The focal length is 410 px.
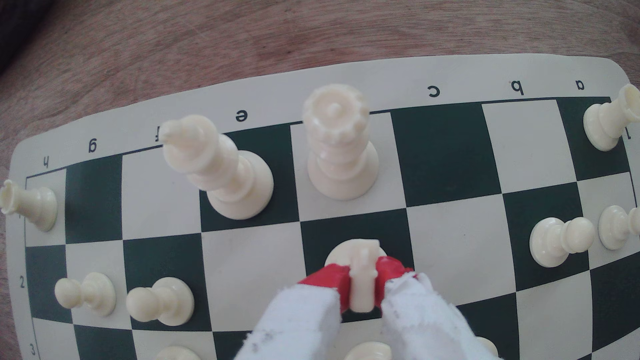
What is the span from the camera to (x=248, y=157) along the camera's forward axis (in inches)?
5.58

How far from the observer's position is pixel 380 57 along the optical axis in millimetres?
158

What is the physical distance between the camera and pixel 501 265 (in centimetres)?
13.6

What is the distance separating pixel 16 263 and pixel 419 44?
0.229m

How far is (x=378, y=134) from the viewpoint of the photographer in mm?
149

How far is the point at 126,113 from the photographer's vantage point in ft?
0.519

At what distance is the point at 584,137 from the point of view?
0.145 meters

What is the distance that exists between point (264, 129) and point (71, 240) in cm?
10.3

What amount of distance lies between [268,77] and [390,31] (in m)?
0.055

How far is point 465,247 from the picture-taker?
0.139 metres

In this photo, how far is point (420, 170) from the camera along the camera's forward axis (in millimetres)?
146

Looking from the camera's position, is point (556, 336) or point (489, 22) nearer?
point (556, 336)

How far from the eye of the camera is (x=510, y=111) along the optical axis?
14.9cm

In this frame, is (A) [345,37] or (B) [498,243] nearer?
(B) [498,243]

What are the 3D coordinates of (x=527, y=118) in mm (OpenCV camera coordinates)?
(78, -28, 148)

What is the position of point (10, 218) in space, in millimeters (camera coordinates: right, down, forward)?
(-180, 17, 151)

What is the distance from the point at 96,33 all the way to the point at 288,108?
12.9cm

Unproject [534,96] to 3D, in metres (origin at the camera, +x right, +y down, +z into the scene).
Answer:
(0.083, -0.039, 0.150)

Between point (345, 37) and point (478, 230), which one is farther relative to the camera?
point (345, 37)

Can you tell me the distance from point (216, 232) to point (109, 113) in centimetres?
8.0

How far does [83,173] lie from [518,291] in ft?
0.619
